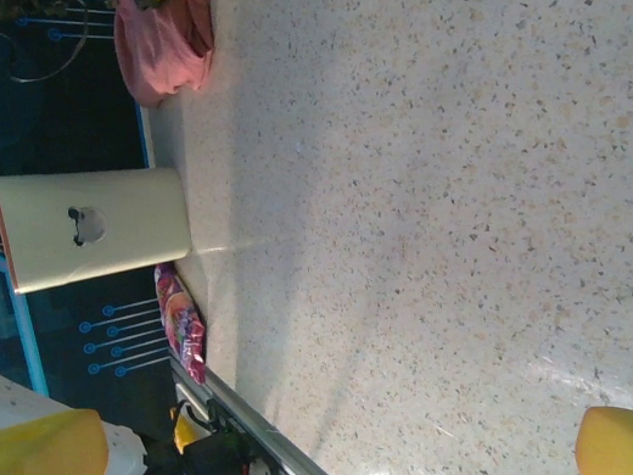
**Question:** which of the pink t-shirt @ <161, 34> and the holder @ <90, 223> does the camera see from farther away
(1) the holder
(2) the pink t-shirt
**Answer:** 1

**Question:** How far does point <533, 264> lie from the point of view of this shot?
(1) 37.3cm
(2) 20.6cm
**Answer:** 2

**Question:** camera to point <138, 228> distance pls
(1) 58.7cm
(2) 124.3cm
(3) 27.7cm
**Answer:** 1

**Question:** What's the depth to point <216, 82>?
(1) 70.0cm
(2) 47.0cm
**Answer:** 2

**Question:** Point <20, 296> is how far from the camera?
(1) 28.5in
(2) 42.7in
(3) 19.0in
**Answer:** 1

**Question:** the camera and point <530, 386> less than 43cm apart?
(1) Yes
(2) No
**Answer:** 1

